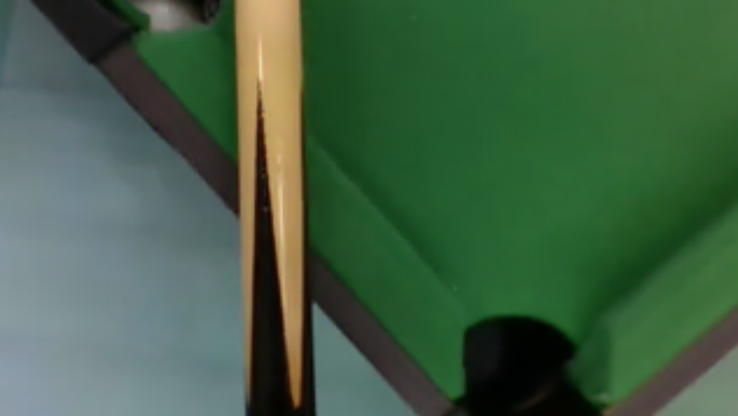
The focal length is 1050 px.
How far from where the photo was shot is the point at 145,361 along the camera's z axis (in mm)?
341

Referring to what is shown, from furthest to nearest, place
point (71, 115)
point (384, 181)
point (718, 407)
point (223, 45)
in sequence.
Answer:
point (718, 407) > point (71, 115) > point (384, 181) > point (223, 45)

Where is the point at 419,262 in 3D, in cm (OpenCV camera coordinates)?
(1.3, 1.4, 27.5)

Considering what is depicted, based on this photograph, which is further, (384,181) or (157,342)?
(157,342)

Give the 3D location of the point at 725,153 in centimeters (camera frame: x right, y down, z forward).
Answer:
(9.7, -1.5, 29.7)

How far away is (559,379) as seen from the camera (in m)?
0.301

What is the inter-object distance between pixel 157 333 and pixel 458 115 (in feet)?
0.411

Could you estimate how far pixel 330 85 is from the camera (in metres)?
0.285

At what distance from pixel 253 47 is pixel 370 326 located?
0.110 m

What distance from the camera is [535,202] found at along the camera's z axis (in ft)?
0.963

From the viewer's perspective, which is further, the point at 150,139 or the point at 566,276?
the point at 150,139

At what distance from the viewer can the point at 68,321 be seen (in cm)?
33.7

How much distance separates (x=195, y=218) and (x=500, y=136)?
0.348 feet

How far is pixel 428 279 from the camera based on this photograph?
0.275 m

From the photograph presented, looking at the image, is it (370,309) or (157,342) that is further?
(157,342)

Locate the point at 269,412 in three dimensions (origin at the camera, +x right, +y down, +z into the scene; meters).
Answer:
(-0.016, 0.033, 0.169)

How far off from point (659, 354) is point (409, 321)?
0.218 feet

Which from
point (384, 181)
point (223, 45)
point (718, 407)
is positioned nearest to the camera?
point (223, 45)

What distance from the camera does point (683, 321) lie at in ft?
0.927

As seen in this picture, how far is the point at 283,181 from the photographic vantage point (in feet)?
0.583

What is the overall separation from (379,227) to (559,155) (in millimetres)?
57

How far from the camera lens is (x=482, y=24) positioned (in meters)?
0.288

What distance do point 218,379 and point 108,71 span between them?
12.3cm
